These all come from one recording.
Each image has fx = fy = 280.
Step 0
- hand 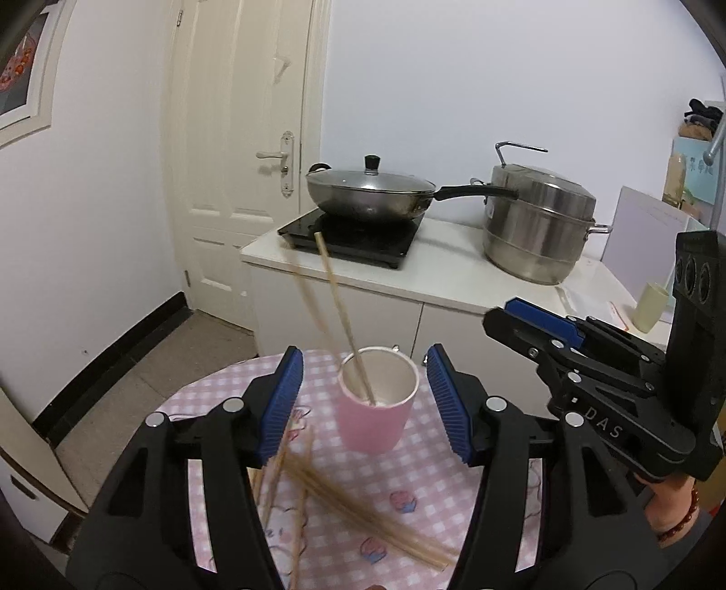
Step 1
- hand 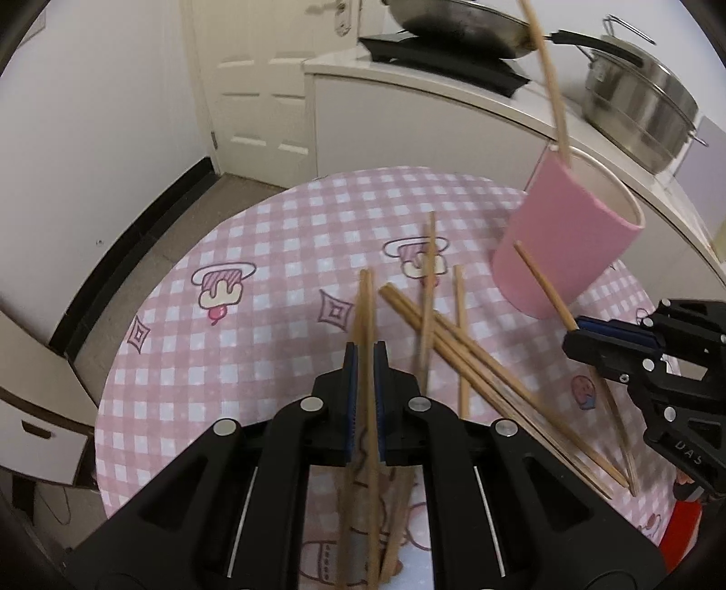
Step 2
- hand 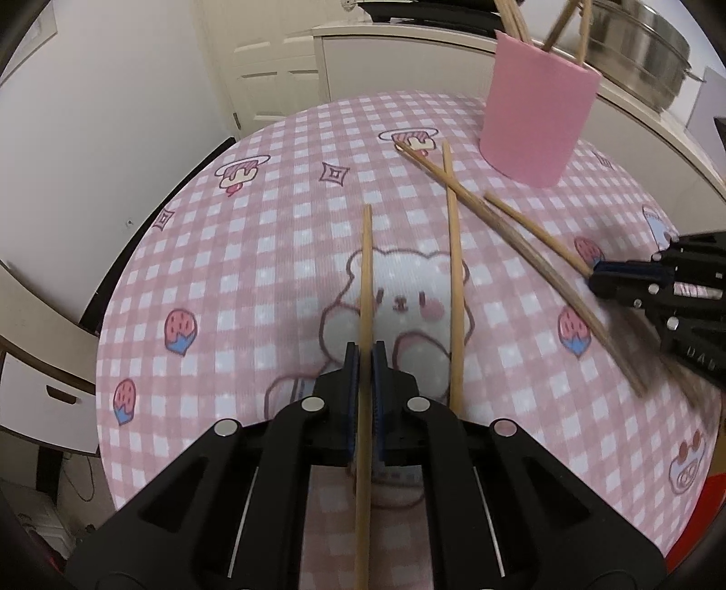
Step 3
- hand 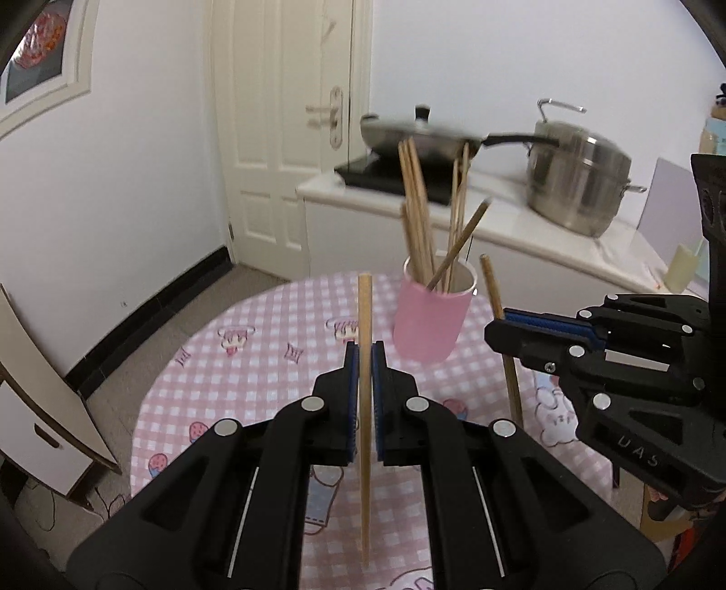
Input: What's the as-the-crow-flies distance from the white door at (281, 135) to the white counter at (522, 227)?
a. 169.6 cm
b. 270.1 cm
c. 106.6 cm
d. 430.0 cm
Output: c
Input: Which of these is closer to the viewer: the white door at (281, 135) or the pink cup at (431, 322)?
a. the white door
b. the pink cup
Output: b
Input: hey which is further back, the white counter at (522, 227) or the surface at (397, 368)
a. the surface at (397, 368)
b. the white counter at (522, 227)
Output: b
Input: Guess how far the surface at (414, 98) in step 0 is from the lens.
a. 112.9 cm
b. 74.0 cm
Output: b
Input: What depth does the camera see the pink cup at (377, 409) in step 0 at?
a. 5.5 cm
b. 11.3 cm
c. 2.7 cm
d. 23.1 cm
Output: d
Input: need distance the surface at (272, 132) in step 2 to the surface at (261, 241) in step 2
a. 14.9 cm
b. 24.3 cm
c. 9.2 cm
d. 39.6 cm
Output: a
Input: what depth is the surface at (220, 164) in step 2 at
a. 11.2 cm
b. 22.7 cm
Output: b
